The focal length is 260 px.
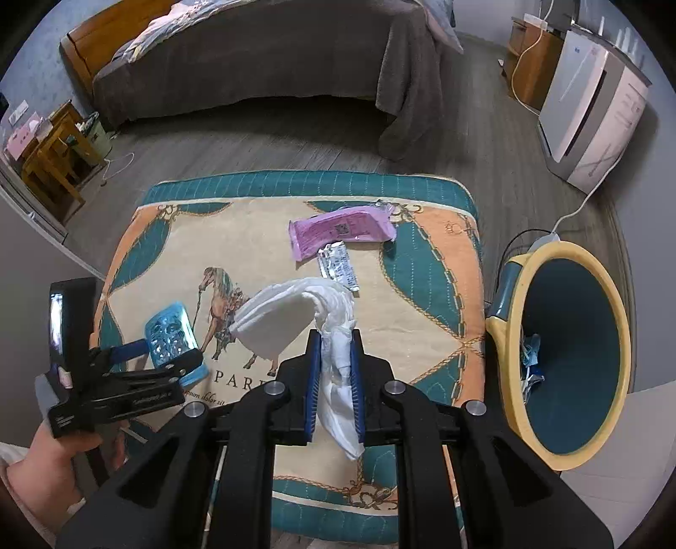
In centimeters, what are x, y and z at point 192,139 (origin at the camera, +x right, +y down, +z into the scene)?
(-56.4, -54.4, 81.4)

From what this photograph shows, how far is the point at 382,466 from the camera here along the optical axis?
0.175 meters

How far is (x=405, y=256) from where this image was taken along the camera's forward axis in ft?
0.863

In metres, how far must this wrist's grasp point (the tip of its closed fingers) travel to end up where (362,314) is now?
0.119

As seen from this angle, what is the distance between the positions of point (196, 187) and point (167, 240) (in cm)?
9.0

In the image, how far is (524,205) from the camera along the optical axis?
1.879 feet

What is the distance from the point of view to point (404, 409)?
6.7cm

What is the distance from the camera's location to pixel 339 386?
0.100 meters

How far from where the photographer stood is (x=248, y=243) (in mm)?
293

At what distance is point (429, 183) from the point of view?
29.7 centimetres

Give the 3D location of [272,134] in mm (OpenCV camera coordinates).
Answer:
(-204, -467, 753)

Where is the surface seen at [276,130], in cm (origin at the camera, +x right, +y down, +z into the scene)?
(-19.4, -49.3, 76.4)

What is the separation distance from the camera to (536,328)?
0.338 meters

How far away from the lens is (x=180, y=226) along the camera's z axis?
0.315 m

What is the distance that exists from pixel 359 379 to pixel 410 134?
2.382 feet

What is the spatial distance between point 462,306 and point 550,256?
12.3 centimetres

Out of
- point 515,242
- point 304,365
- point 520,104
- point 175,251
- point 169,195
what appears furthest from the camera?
point 520,104

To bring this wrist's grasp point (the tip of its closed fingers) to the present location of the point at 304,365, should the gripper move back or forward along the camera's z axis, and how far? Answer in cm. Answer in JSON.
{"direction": "back", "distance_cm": 3.8}

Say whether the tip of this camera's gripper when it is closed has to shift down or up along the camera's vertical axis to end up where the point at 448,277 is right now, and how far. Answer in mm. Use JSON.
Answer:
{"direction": "up", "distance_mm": 35}

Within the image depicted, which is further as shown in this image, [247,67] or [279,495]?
[247,67]

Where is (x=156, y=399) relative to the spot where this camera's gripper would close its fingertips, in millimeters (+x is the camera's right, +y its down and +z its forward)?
(-130, 53, 10)

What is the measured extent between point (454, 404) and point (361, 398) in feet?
0.564

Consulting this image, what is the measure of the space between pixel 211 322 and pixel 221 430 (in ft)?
0.716

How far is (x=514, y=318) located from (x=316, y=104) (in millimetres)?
959

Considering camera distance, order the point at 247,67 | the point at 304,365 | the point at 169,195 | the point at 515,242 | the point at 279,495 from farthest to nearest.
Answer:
the point at 247,67
the point at 515,242
the point at 169,195
the point at 279,495
the point at 304,365

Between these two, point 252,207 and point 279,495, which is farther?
point 252,207
